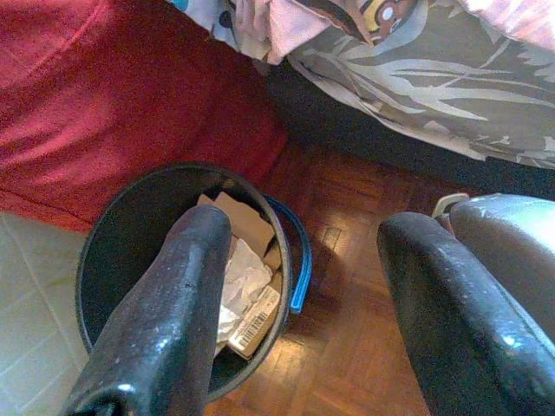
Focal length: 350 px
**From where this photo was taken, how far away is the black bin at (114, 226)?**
50.2 centimetres

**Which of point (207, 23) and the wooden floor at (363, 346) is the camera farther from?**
the wooden floor at (363, 346)

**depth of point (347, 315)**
62.9 centimetres

